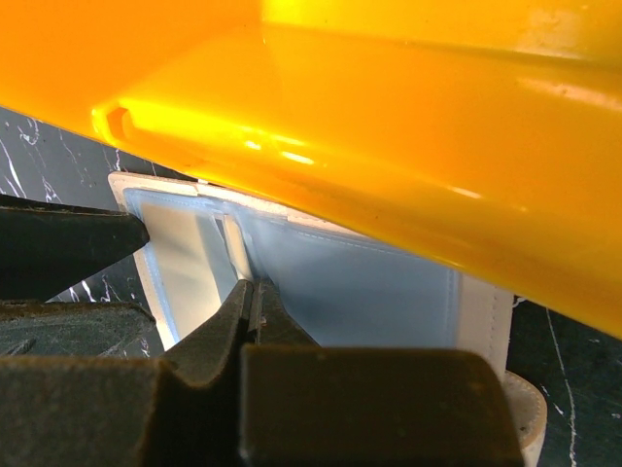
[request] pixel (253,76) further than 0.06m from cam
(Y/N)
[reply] Y.
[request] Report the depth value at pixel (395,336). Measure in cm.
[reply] Depth: 12.2cm.
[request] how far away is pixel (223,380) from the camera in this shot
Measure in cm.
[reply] Roughly 4.3cm from the viewpoint.
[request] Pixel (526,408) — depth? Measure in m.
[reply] About 0.108m from the camera.
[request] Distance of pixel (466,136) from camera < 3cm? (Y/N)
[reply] N.
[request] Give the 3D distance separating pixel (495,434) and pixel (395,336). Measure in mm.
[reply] Roughly 92mm.
